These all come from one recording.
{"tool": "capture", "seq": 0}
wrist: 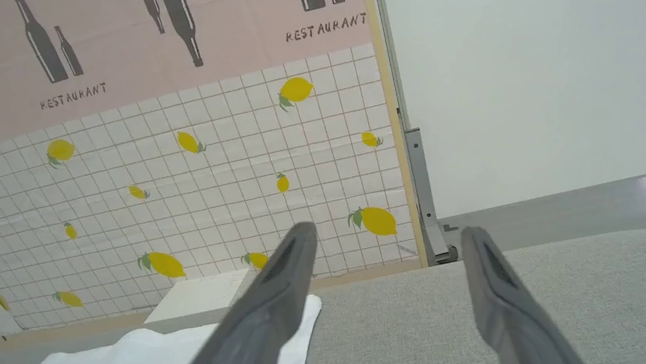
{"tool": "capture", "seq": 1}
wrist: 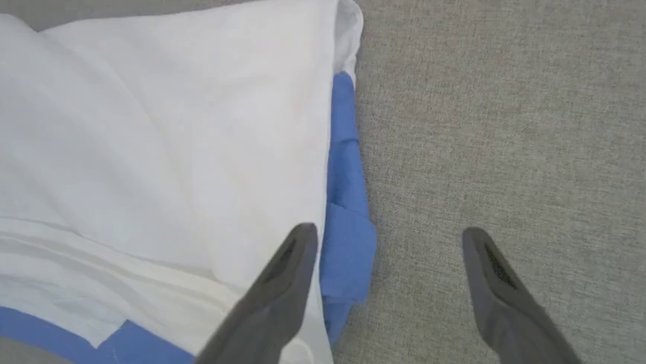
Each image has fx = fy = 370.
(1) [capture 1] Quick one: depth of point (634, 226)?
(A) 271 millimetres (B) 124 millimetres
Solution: (B) 124 millimetres
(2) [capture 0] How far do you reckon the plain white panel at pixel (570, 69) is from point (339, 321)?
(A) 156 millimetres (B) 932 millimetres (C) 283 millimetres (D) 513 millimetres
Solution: (B) 932 millimetres
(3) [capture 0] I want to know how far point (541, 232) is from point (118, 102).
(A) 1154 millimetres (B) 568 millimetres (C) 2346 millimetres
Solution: (A) 1154 millimetres
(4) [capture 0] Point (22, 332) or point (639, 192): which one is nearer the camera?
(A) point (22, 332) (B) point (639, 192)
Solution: (B) point (639, 192)
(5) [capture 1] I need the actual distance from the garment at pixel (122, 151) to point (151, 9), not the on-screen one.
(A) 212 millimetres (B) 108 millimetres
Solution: (B) 108 millimetres
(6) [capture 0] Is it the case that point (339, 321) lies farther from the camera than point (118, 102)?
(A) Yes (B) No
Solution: (B) No
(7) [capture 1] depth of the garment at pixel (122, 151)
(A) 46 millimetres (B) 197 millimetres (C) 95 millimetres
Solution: (B) 197 millimetres
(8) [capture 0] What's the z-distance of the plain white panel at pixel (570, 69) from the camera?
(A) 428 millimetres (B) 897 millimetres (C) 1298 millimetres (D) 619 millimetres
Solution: (B) 897 millimetres
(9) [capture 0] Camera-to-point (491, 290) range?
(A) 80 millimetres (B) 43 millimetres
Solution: (A) 80 millimetres
